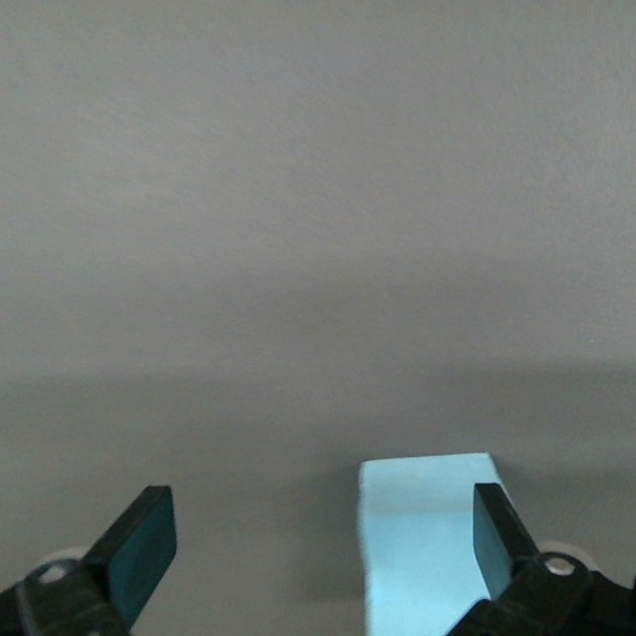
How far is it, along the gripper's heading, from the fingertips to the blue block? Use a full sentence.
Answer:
Along the gripper's pointing direction, the blue block lies ahead of the fingertips by 5.6 cm.
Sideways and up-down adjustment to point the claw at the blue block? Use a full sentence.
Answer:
The alignment correction needed for the blue block in the tool frame is 3.9 cm to the right and 4.1 cm down.
